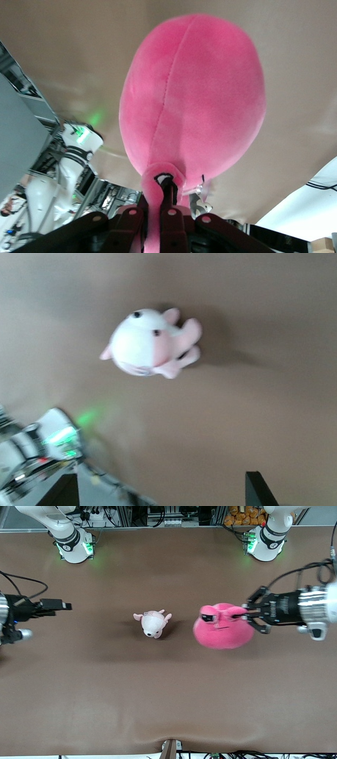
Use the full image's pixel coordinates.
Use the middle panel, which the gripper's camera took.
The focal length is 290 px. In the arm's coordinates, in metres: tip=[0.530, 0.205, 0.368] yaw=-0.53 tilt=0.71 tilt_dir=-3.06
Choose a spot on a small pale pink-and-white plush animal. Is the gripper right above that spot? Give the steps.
Small pale pink-and-white plush animal: pixel (153, 343)
Where the gripper would land: (310, 315)
Error right in the image ≈ -0.200 m
Error up in the image ≈ -0.044 m
Image right, in the arm's axes = (cos(yaw), sin(yaw)) = (cos(-0.53), sin(-0.53)) = (0.863, -0.506)
Image up, in the arm's axes = (-sin(yaw), cos(yaw)) = (0.506, 0.863)
Move = error right · image right + error up · image up = -0.200 · (0.863, -0.506) + (-0.044) · (0.506, 0.863) = (-0.195, 0.063) m
Target = tip + move = (0.530, 0.205) + (-0.195, 0.063) = (0.335, 0.268) m
Length of the move = √((-0.195)² + 0.063²) = 0.205 m
Lined up (within 0.02 m)? 0.205 ≥ 0.02, so no
